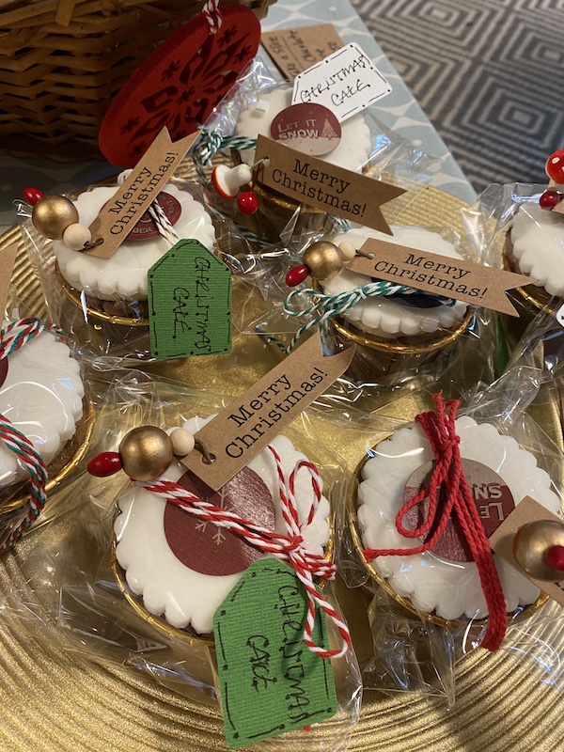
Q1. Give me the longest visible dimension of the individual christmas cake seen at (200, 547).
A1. about 66 mm

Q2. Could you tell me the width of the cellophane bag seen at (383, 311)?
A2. about 101 mm

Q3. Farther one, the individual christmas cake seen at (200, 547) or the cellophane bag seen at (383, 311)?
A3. the cellophane bag

